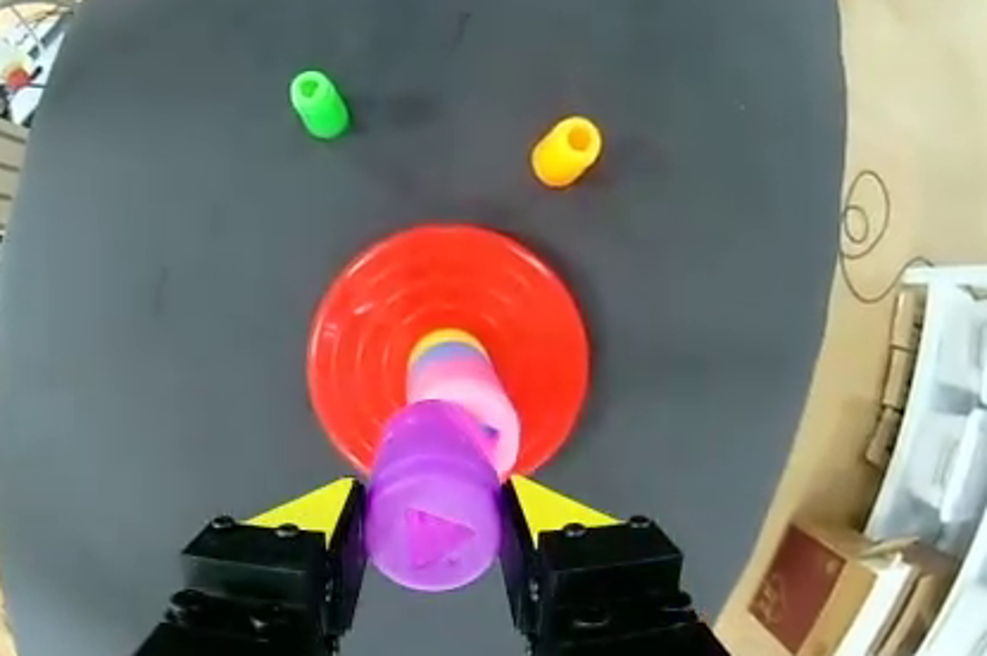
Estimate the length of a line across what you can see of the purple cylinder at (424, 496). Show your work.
Physical size ≈ 3.2 cm
Endpoints: (369, 496), (498, 496)
Apparent size = 498 - 369 = 129 px
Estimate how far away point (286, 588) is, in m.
0.080
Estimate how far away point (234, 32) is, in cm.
30.5
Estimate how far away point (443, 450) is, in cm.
12.4
